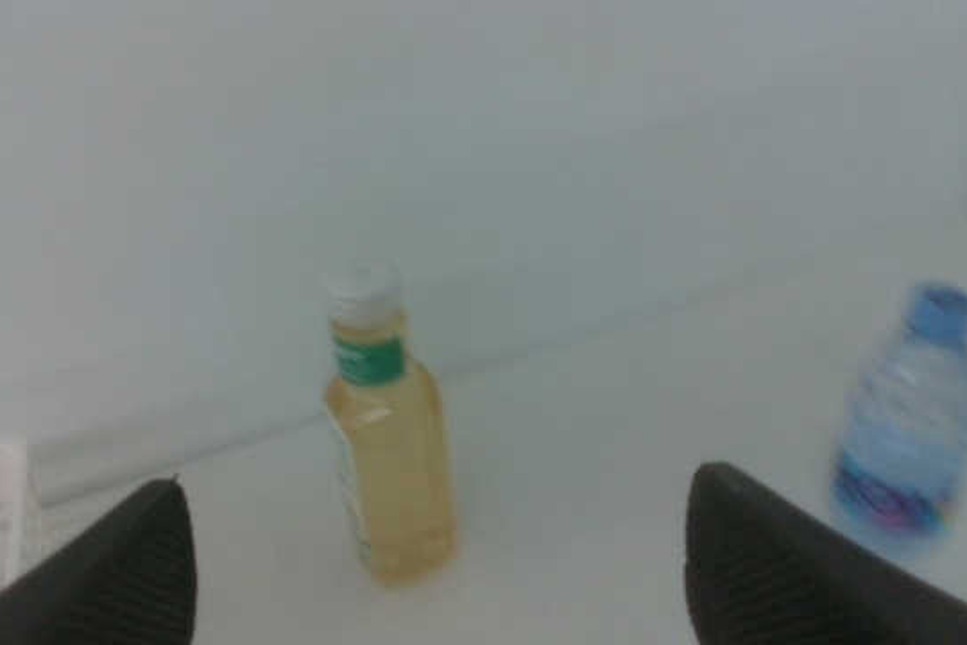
How far ahead, along the approach direction, is the yellow bottle from the gripper fingers in cm? Roughly is fine. Answer in JSON.
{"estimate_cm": 28}
Checking alignment with the yellow bottle: does the arm go left or right? Answer in JSON.
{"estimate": "left"}
